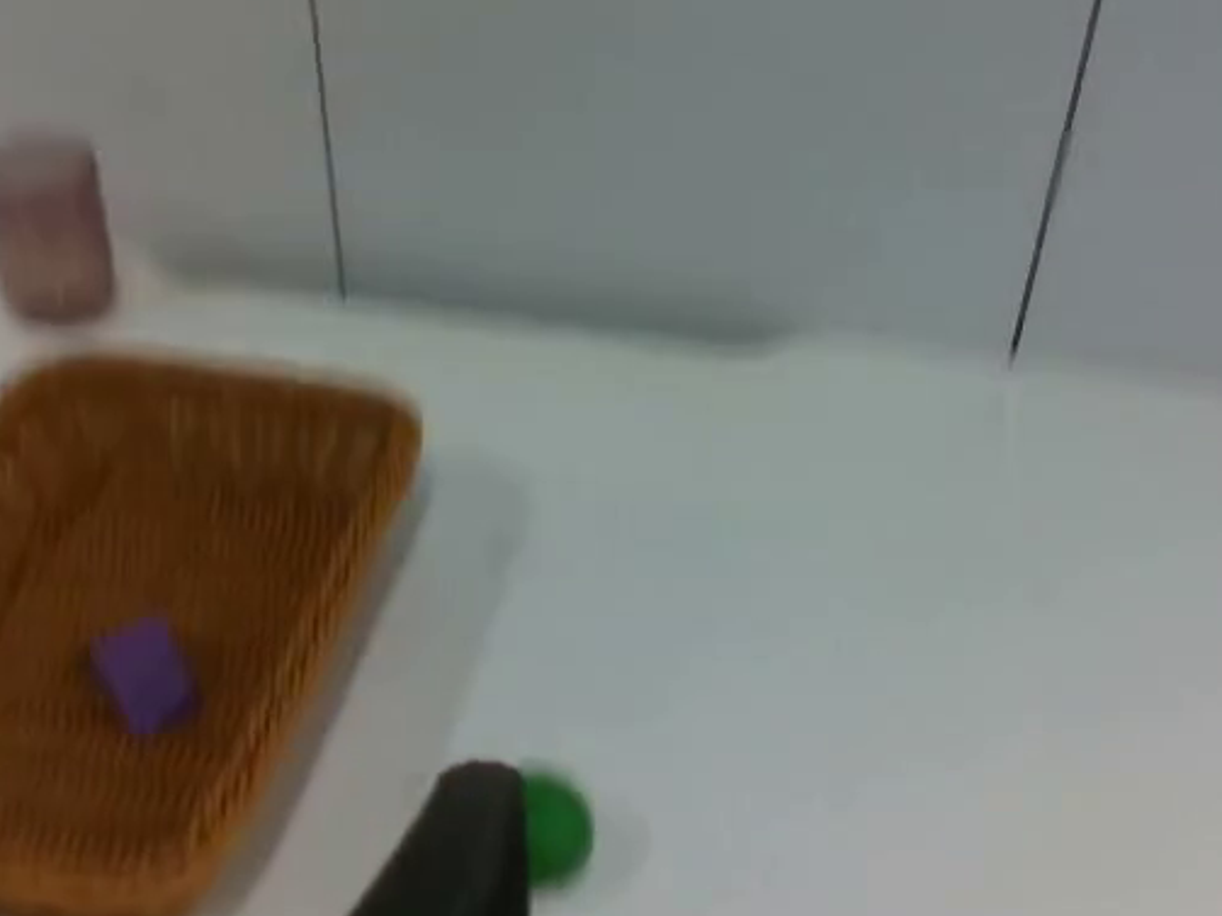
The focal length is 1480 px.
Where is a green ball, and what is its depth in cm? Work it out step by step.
Location: (552, 827)
Edge pixels: (554, 771), (565, 884)
Span in pixels = √((565 − 554)² + (884 − 771)²) = 114 px
Actual span ≈ 4.0 cm
Distance = focal length × actual span ÷ span in pixels = 1480 × 4.0 ÷ 114 = 51.9 cm
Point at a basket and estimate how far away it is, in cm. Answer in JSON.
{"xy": [329, 569], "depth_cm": 59.1}
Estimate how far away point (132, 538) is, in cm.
68.0
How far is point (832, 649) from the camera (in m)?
0.65
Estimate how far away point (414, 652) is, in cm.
63.9
